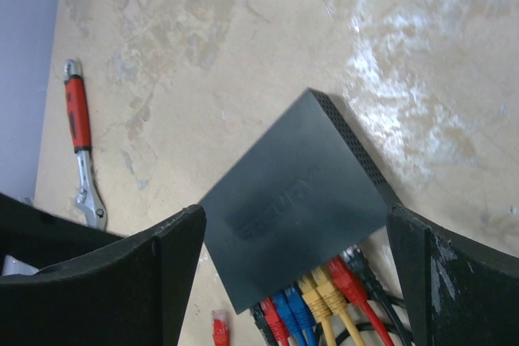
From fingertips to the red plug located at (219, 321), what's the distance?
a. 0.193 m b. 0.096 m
a. 0.193 m
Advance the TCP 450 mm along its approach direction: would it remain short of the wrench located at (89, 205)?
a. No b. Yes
a. No
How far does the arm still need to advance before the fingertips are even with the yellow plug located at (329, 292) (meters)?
0.006 m.
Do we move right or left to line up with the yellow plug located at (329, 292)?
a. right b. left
a. right
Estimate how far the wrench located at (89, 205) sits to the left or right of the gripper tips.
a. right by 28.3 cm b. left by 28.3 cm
b. left by 28.3 cm
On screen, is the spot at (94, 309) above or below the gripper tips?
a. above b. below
b. below
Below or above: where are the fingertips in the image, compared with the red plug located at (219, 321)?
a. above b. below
a. above
